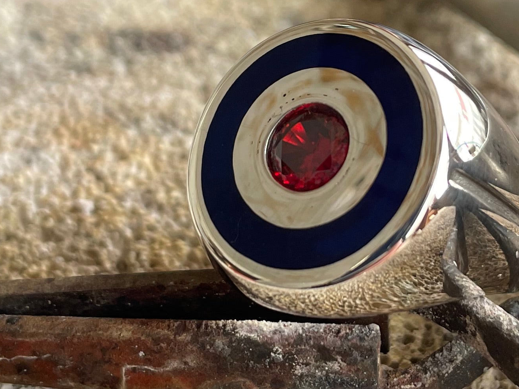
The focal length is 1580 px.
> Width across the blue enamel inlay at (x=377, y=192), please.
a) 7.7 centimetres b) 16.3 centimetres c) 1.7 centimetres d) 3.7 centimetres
c) 1.7 centimetres
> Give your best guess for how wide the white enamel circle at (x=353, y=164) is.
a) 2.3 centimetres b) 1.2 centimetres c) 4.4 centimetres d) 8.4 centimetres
b) 1.2 centimetres
